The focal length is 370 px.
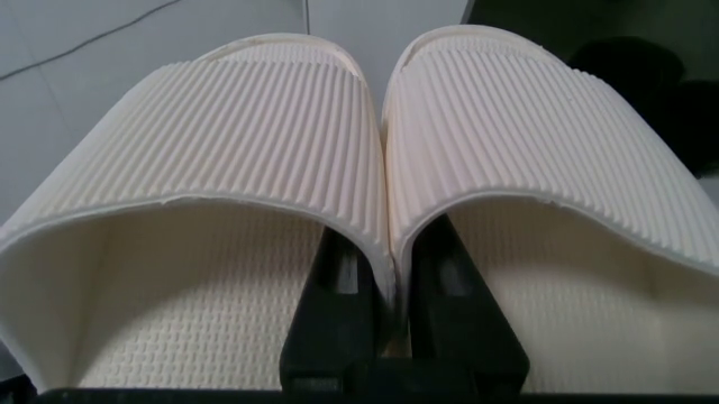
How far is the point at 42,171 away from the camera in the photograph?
2.416 feet

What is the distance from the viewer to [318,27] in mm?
754

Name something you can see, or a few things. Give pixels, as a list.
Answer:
- slippers [258, 146]

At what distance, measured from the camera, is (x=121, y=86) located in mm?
822

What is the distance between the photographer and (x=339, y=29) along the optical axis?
2.266 ft
